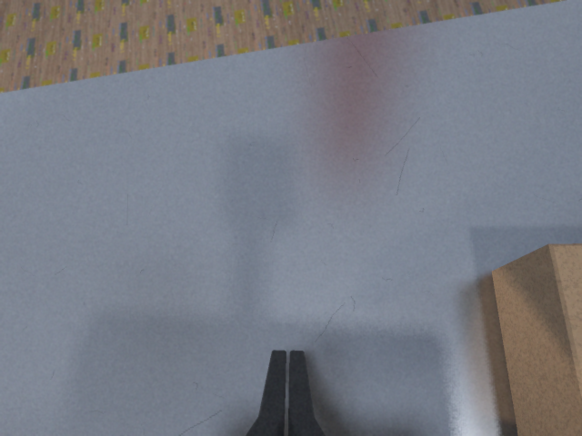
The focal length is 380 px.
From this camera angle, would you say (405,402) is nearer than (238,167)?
Yes

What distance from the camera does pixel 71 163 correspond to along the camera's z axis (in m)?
0.189

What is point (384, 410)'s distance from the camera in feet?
0.463

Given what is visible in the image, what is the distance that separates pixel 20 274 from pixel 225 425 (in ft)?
0.375

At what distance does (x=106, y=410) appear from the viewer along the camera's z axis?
15.0 cm

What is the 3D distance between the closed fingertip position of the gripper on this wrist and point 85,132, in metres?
0.155

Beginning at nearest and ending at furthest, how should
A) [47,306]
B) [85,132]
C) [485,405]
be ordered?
1. [485,405]
2. [47,306]
3. [85,132]

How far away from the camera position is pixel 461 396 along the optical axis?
140 mm

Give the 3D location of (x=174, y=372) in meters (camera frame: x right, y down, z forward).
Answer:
(-0.047, 0.062, 0.152)

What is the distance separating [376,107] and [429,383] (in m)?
0.123

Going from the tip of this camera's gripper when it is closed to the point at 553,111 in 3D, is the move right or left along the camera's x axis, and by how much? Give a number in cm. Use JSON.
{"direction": "right", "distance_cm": 12.2}

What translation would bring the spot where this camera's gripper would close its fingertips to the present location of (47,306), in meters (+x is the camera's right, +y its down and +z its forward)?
(-0.105, -0.012, 0.038)

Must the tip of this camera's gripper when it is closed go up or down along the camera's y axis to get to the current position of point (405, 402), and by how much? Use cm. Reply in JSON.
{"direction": "down", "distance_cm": 1.9}

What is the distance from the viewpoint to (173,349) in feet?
0.509

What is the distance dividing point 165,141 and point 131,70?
1.187m

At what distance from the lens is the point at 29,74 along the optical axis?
4.055 ft

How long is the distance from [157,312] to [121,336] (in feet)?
0.058

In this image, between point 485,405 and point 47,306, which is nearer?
point 485,405

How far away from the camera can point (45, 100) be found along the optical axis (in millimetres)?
204

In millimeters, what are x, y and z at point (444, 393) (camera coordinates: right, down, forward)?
(57, 65, 141)

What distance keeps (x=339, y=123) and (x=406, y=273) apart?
7.7cm

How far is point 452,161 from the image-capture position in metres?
0.171

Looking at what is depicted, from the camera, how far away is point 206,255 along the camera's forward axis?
167 millimetres

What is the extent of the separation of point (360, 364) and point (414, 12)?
1.293 m

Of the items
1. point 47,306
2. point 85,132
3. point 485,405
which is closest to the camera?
point 485,405

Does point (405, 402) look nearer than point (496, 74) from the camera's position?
Yes

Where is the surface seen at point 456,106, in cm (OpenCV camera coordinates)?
(7.8, -5.3, 18.0)
